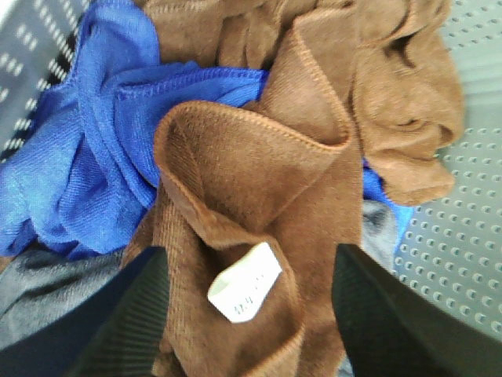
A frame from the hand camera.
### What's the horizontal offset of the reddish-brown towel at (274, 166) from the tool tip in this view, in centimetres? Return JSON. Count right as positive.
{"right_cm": 1.4}

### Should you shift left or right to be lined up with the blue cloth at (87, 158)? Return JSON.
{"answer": "left"}

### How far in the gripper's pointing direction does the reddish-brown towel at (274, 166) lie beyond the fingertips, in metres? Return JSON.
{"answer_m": 0.083}

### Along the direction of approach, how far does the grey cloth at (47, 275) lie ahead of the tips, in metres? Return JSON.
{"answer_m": 0.049}

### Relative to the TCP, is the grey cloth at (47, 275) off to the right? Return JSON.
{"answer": false}

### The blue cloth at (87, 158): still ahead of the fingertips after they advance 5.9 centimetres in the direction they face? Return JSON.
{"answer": true}

